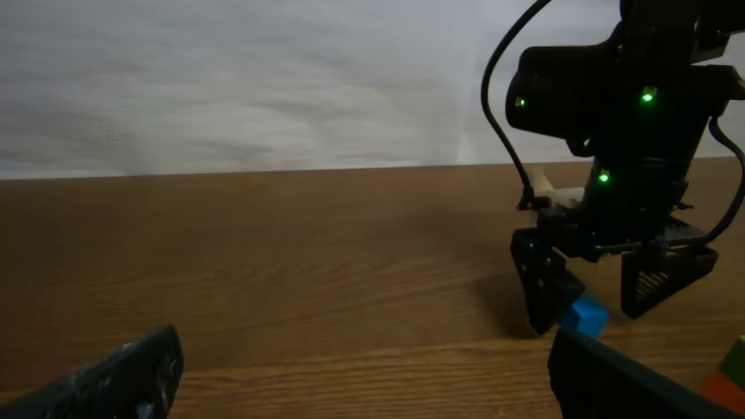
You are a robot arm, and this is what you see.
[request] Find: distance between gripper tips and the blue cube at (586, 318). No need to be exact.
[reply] It's 30 centimeters.
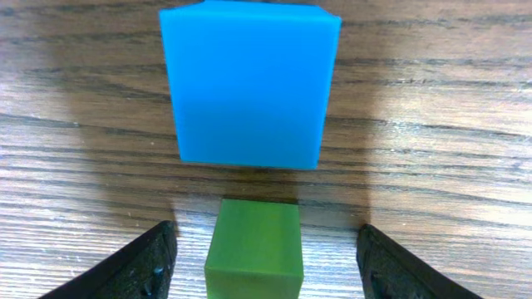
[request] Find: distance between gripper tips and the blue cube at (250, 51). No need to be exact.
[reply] It's 7 centimeters.
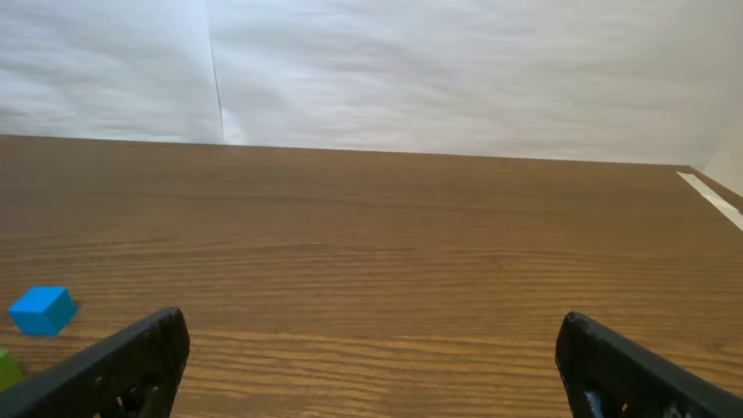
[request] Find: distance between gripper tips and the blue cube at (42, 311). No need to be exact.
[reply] It's 32 centimeters.
